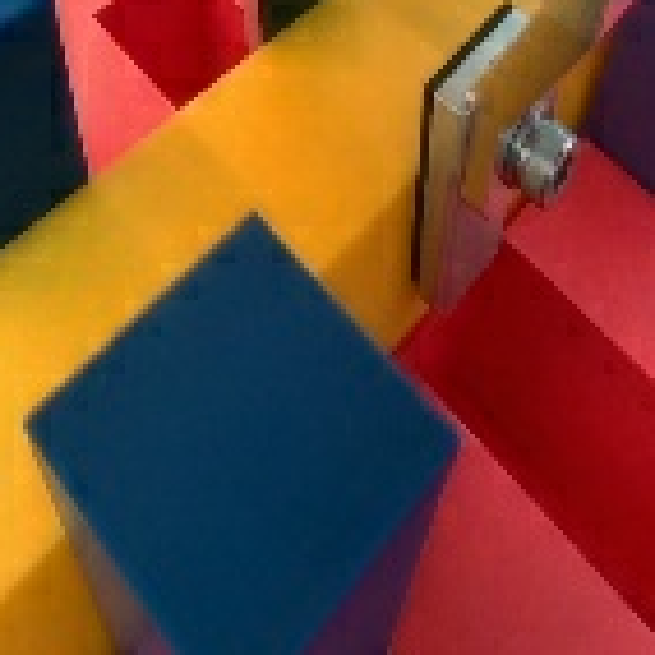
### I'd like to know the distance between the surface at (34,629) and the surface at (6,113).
5.2 centimeters

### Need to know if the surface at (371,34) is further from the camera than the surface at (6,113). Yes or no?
yes

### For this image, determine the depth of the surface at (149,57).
20.1 centimeters

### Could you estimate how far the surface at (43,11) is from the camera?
9.5 centimeters

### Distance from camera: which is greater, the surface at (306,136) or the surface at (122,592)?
the surface at (306,136)

